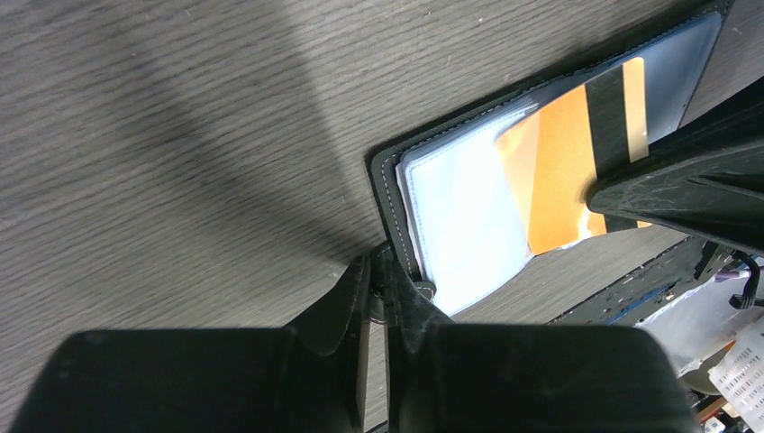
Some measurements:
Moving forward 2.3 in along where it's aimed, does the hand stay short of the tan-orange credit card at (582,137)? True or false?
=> false
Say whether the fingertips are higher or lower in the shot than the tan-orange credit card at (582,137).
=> The fingertips are lower in the shot.
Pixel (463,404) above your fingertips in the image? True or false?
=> False.
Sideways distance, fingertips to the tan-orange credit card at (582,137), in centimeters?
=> 7.9 cm right, roughly.
